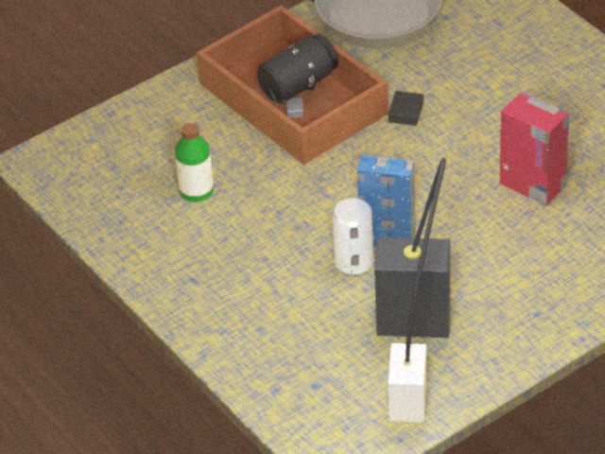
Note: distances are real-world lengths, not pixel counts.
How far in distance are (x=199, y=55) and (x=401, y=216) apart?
56.8 cm

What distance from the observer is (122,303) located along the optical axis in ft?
13.029

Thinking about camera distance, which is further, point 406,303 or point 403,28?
point 403,28

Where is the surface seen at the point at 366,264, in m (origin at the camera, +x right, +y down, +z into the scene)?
(0.107, 0.063, 3.971)

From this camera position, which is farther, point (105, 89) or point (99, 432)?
point (105, 89)

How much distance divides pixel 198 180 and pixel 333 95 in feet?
1.176

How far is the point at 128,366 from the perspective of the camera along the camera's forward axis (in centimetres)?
494.6

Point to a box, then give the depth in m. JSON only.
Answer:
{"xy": [406, 108], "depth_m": 4.246}

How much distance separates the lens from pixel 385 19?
4.458 metres

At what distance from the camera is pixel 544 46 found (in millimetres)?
4386

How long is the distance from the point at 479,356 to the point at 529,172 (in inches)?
15.23

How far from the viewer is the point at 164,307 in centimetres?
394.7

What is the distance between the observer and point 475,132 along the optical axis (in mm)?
4224

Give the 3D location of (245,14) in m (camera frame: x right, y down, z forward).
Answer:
(-0.140, -0.518, 5.765)

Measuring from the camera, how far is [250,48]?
14.378ft

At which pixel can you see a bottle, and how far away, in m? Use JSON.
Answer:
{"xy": [194, 165], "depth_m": 4.066}

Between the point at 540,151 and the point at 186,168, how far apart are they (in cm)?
60.7

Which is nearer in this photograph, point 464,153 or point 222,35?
point 464,153

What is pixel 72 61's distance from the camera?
5.666 meters
